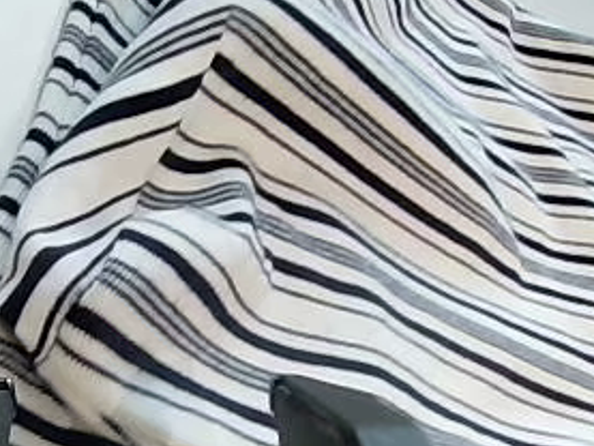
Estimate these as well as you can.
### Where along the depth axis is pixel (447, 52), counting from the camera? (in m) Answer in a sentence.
From the viewpoint of this photo, pixel (447, 52) is 0.263 meters away.

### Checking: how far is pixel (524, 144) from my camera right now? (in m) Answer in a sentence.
Along the camera's viewing axis, pixel (524, 144) is 0.271 meters out.

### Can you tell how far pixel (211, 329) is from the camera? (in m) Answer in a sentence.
The camera is separated from pixel (211, 329) by 0.128 meters.

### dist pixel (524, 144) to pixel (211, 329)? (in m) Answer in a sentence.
The vector from pixel (524, 144) to pixel (211, 329) has a length of 0.178 meters.

